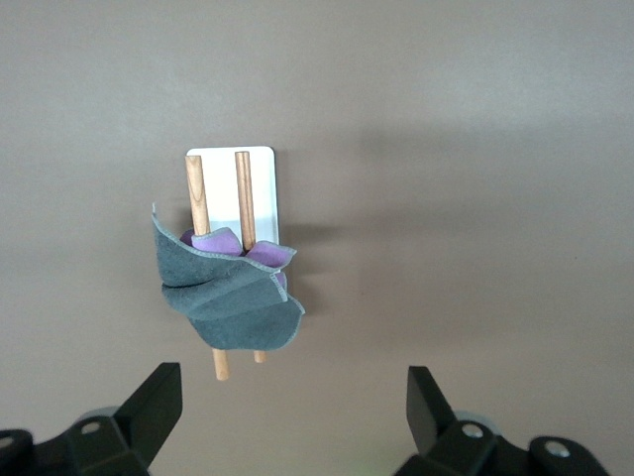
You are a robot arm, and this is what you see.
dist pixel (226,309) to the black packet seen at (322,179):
not visible
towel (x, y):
(230,298)
